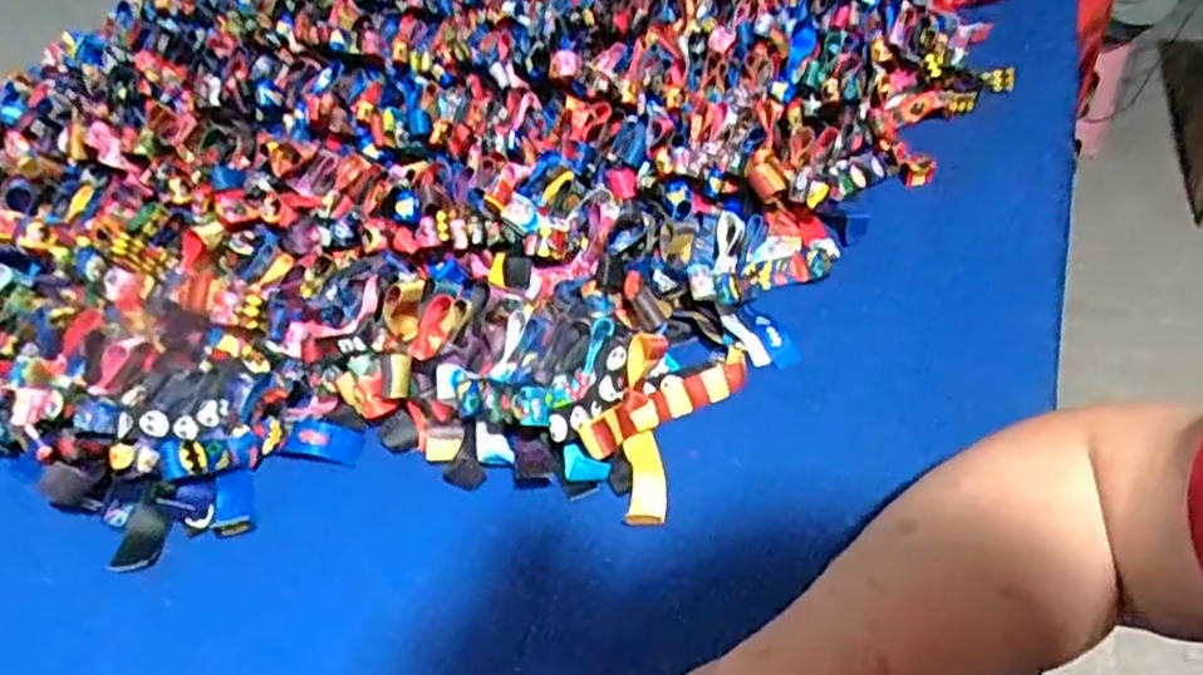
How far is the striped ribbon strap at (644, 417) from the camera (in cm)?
46.2
